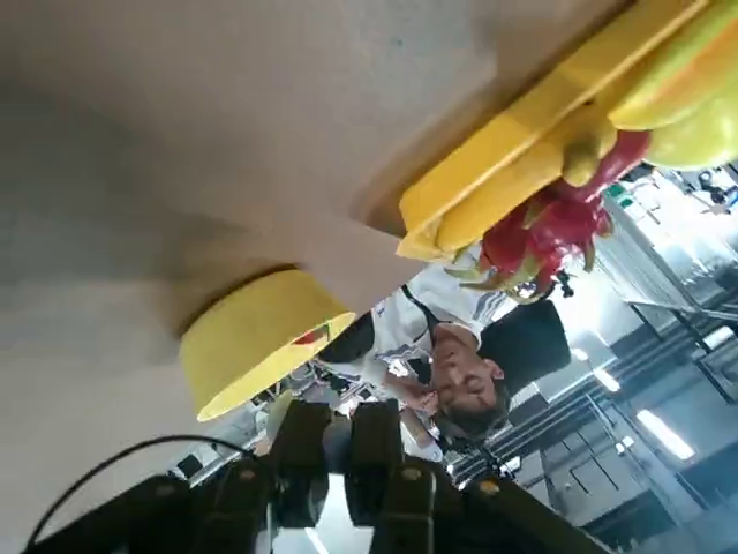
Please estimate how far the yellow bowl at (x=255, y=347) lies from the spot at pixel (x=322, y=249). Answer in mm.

90

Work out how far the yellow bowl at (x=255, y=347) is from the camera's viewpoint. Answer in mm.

239

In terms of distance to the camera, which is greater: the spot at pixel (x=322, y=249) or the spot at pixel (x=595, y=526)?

spot at pixel (x=595, y=526)

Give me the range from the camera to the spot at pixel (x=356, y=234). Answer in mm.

323

